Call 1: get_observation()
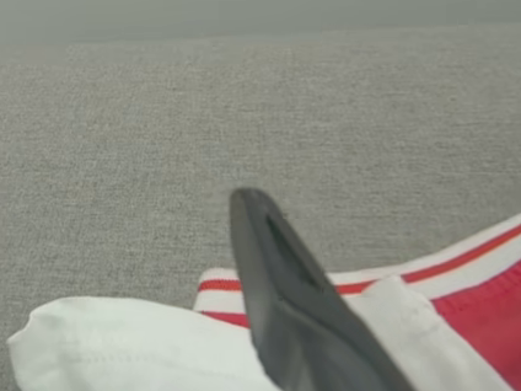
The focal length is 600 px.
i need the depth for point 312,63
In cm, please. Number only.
34.6

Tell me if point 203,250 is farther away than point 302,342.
Yes

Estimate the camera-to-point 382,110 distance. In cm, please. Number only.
29.9

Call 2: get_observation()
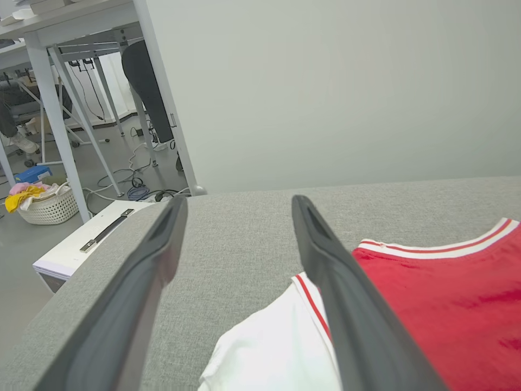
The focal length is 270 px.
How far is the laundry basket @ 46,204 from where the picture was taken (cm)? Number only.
105.4

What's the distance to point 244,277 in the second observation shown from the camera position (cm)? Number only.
28.3

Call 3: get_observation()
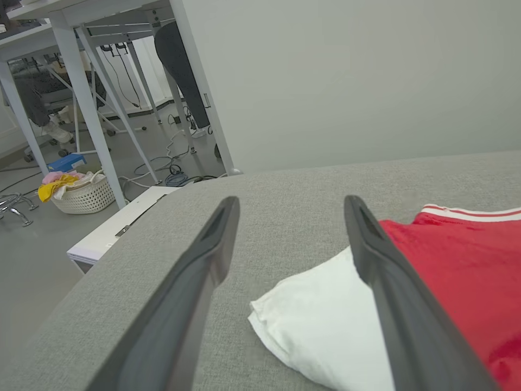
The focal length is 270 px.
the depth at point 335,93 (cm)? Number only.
56.6

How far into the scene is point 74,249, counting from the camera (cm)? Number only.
74.6

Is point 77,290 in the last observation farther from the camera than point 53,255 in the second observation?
No

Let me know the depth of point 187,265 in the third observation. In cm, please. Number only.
7.6

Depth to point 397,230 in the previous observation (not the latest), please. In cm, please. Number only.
31.7

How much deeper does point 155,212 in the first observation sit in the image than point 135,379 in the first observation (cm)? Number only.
8.4

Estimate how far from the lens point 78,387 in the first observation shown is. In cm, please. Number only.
15.7

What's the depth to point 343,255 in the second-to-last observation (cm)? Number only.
7.9

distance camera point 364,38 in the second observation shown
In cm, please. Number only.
50.8

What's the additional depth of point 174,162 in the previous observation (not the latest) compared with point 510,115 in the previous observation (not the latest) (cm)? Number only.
107.7

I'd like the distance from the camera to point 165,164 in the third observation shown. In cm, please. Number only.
155.9

